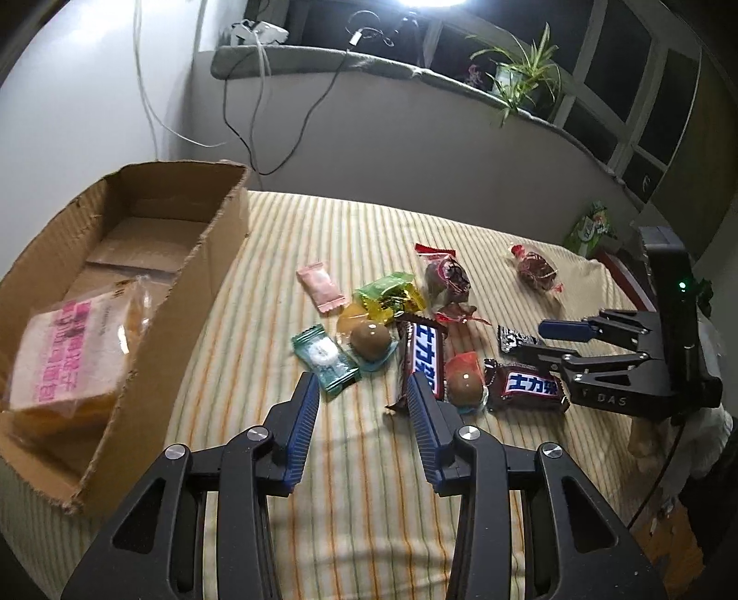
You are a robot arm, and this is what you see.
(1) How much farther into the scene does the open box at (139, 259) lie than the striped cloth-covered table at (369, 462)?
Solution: The depth of the open box at (139, 259) exceeds that of the striped cloth-covered table at (369, 462) by 1.9 inches.
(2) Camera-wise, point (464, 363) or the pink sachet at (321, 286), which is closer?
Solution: Of point (464, 363) and the pink sachet at (321, 286), the camera is closer to point (464, 363).
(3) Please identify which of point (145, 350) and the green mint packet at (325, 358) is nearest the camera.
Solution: Between the green mint packet at (325, 358) and point (145, 350), the nearer to the camera turns out to be point (145, 350).
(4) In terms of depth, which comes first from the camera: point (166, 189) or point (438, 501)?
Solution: In the depth comparison of point (166, 189) and point (438, 501), the closer one is point (438, 501).
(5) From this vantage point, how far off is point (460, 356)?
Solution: Point (460, 356) has a depth from the camera of 7.4 inches.
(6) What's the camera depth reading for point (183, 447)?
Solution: The estimated depth of point (183, 447) from the camera is 2.5 inches.
